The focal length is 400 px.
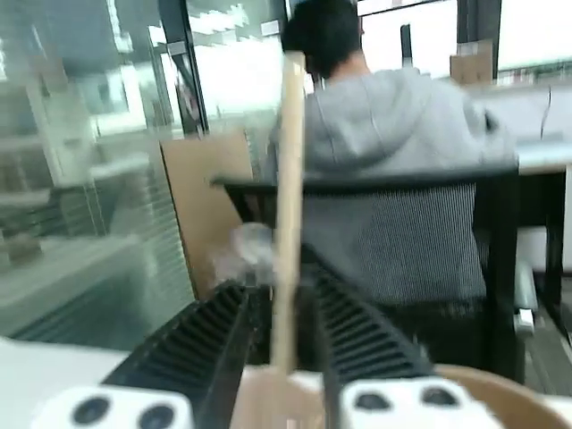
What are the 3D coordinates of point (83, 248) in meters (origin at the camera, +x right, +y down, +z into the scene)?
(-0.512, 0.083, 0.984)

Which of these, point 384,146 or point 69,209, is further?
point 69,209

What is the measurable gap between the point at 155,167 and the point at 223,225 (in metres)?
0.32

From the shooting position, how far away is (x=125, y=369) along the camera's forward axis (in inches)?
3.38

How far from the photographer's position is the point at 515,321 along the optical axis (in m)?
0.67

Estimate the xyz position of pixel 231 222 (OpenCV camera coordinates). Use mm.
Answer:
(-198, 25, 1262)

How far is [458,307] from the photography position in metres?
0.69

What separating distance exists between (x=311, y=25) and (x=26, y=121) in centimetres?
71.3

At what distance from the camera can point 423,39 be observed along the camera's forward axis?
2.48 meters

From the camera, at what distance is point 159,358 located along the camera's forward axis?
0.292ft

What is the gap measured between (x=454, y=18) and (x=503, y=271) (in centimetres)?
223.4

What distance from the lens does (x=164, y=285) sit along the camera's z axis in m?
1.15

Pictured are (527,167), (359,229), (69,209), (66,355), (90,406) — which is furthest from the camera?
(527,167)

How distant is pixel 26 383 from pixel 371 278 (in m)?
0.51

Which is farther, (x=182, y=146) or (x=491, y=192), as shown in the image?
(x=182, y=146)

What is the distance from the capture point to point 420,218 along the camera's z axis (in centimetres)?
63.3

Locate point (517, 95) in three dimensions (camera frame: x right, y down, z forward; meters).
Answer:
(0.897, -0.480, 1.623)

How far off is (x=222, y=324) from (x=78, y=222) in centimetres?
109.3

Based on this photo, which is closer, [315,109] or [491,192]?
[491,192]

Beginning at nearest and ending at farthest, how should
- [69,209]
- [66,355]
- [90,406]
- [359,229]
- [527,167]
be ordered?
[90,406], [66,355], [359,229], [69,209], [527,167]

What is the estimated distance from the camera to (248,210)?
2.420 feet

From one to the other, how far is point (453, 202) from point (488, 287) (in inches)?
6.40

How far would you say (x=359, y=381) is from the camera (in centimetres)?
8.1
